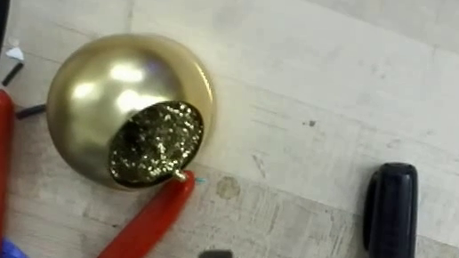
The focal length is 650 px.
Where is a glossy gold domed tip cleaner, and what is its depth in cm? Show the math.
Position in the image: (132, 89)
Edges: (46, 112), (213, 112)
Apparent size = 213 - 46 = 167 px
Real size ≈ 6.9 cm
Distance from the camera = focal length · real size / apparent size = 650 · 6.9 / 167 = 26.9 cm
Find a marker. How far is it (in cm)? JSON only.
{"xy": [393, 187], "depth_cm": 31.4}
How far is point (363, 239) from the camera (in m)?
0.333
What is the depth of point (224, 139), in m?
0.327
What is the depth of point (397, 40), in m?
0.313
